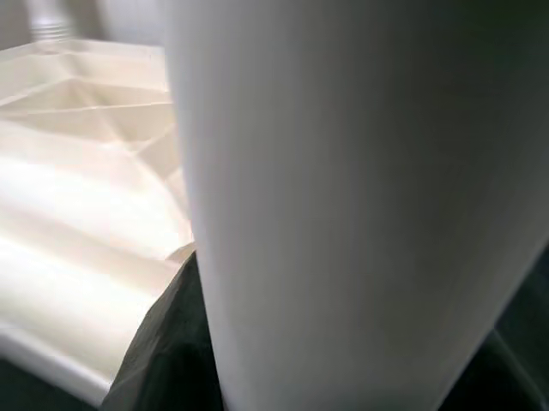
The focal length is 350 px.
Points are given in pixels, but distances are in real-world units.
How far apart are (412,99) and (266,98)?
1.9cm

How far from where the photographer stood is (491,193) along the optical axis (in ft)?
0.16

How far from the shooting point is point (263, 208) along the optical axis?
56 mm

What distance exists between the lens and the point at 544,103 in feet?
0.14

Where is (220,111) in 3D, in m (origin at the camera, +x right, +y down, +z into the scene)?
(-0.008, -0.014, 0.052)

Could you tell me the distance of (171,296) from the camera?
2.55 inches

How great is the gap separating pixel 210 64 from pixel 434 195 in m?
0.04

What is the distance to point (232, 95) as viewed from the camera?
0.05 m

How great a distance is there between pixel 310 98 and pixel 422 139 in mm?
16

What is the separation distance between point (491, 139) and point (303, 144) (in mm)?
25

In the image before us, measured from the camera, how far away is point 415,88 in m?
0.04

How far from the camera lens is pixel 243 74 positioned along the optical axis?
0.159 feet

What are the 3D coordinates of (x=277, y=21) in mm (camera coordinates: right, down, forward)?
(0, -22, 43)

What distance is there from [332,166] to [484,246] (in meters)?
0.03

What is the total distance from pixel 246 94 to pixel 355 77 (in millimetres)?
15

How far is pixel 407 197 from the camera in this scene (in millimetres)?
49

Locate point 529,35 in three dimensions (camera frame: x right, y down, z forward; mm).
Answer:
(29, -19, 39)

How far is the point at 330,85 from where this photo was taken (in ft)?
0.15
